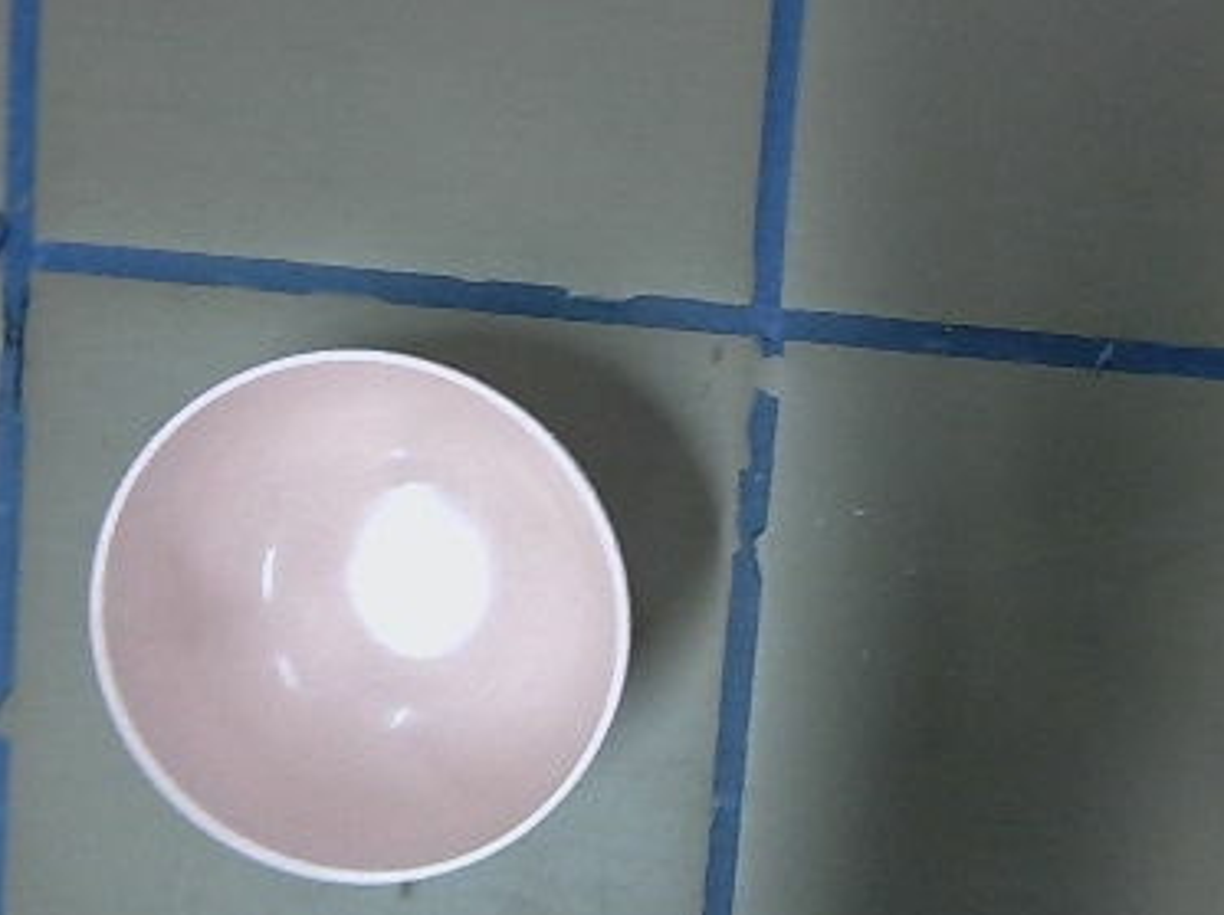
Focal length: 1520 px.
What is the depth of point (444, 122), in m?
0.471
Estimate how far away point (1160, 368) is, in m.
0.466
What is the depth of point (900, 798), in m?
0.480
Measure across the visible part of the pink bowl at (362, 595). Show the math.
Actual size ≈ 14.7 cm
Edge pixels: (93, 616), (628, 616)
Size in the image = 628 - 93 = 535 px
